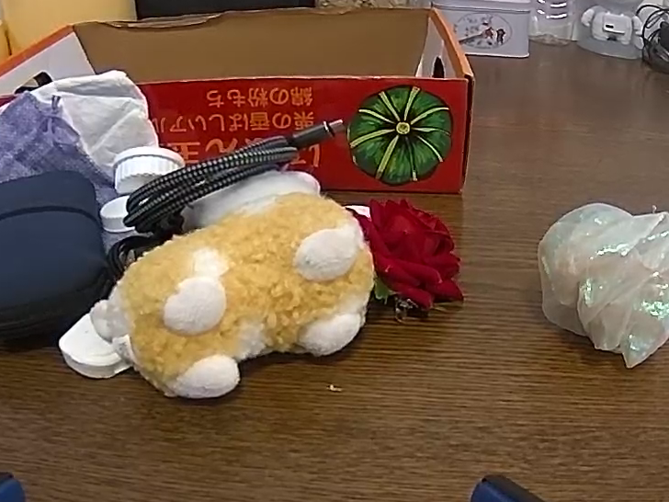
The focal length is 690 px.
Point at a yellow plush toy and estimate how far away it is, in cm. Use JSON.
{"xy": [277, 274], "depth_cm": 24.4}
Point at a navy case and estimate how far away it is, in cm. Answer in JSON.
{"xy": [31, 270], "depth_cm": 28.4}
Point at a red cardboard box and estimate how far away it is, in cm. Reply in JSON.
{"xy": [185, 62], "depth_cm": 58.1}
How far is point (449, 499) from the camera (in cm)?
20.9
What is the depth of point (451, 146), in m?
0.364
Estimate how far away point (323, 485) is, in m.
0.220
